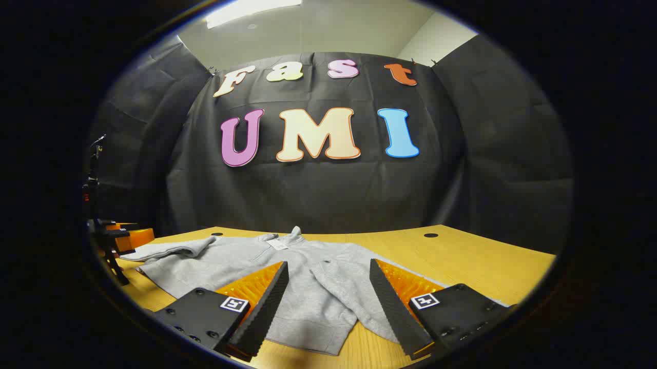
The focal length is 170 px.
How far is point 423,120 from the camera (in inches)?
25.62

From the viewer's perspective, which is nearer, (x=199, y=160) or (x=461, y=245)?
(x=461, y=245)

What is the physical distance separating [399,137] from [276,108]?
0.607m

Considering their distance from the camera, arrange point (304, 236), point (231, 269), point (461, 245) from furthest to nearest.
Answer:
point (304, 236), point (461, 245), point (231, 269)

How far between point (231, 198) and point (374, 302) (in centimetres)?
77.1

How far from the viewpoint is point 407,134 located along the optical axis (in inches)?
25.79

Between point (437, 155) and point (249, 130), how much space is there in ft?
2.980

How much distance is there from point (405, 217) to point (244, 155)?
2.634 ft

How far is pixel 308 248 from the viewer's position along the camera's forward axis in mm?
461

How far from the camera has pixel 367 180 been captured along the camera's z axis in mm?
663

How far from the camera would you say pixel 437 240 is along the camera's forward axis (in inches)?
16.80

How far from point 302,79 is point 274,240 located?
907 mm

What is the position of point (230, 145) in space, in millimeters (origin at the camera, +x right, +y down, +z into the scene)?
(-500, -249, 695)

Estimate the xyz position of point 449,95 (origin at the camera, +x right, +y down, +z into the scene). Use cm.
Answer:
(72.8, -64.6, 61.8)

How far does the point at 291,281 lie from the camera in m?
0.261

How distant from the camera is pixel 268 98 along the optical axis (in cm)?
69.9

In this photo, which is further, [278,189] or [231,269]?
[278,189]

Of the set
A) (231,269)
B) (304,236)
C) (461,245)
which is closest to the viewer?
(231,269)

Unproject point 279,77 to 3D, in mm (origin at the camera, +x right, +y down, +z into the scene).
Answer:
(-285, -733, 708)

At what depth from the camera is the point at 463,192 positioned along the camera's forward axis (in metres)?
0.630

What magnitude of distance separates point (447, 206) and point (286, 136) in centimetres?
84.9

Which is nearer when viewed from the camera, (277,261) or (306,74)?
(277,261)

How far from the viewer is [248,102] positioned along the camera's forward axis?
69.6cm
